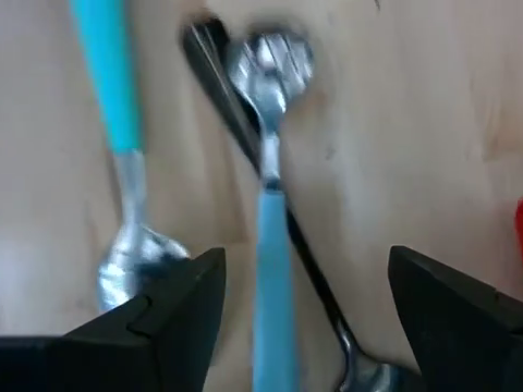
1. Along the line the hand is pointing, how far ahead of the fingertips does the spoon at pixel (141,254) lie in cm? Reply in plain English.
Projected onto the approach axis, the distance from the fingertips to the spoon at pixel (141,254) comes to 0.9 centimeters.
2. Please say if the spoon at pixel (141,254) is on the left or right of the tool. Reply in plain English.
Horizontally, the spoon at pixel (141,254) is offset from the gripper to the left.
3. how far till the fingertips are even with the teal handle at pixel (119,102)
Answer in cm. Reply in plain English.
Ignoring sideways offset, the teal handle at pixel (119,102) is ahead of the fingertips along the tool axis by 2.8 centimeters.
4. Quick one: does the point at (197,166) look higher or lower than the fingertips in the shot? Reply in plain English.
In the shot, the point at (197,166) appears higher than the fingertips.
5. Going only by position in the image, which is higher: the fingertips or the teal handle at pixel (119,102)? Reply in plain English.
In the image, the teal handle at pixel (119,102) appears higher than the fingertips.
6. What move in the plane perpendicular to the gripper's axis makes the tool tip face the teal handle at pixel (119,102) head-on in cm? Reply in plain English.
Pointing the fingers straight at the teal handle at pixel (119,102) calls for a shift of 6.4 centimeters to the left and 4.5 centimeters up.
